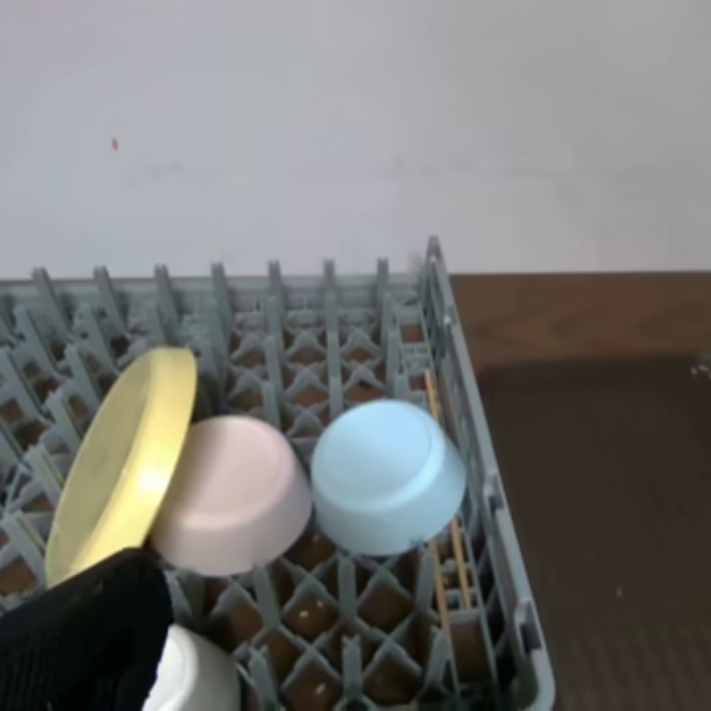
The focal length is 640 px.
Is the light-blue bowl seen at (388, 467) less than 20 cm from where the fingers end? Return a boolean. false
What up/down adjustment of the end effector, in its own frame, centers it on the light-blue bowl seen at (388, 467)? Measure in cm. 19.5 down
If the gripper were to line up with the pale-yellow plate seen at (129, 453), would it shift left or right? left
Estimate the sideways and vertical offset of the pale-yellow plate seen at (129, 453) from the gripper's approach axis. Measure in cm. 18.3 left, 14.3 down
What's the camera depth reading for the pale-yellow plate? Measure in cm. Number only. 37.3
